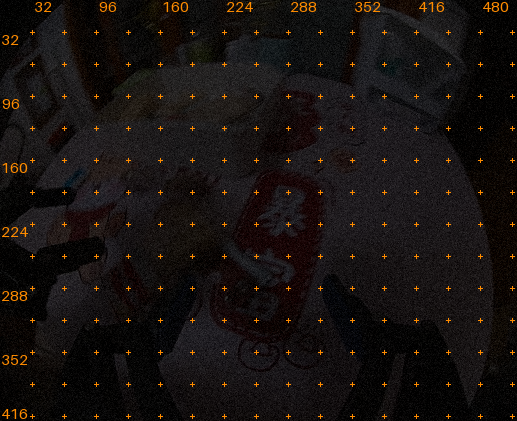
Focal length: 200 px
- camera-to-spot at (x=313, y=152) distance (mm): 282
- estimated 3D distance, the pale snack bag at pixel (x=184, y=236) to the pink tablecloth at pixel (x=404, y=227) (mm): 275
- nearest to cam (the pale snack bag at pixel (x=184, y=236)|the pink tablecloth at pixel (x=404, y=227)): pale snack bag
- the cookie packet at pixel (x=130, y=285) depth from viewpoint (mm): 167
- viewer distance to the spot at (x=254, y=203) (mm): 234
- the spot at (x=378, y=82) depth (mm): 297
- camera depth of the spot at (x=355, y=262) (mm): 199
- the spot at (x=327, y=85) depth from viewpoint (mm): 434
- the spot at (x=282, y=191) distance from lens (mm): 243
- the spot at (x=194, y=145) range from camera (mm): 208
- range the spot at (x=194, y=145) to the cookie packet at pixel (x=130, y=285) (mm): 171
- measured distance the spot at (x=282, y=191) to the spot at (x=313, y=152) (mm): 96
